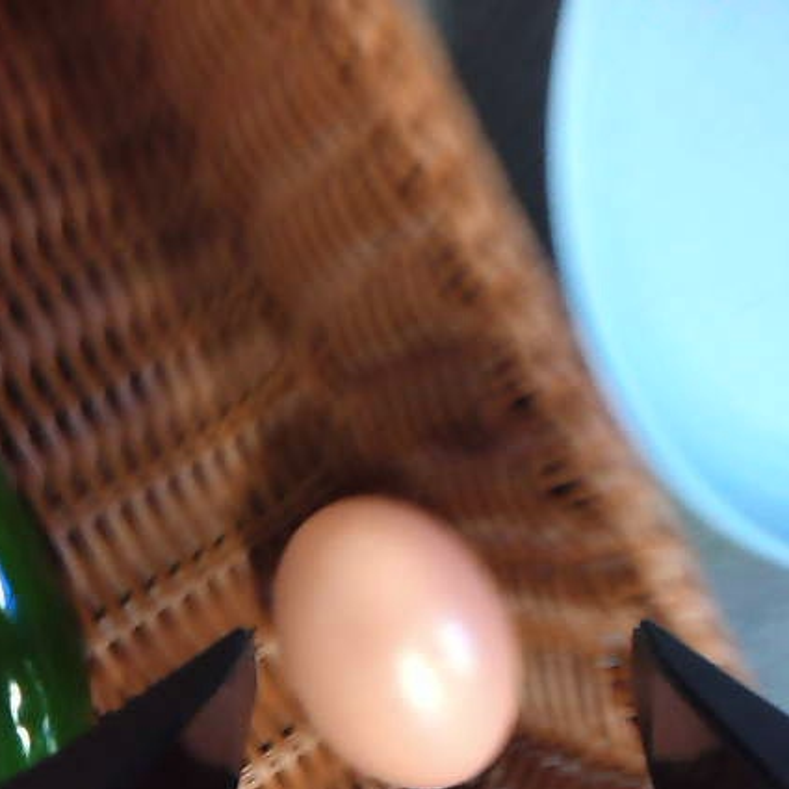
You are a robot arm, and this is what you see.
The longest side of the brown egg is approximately 2 inches.
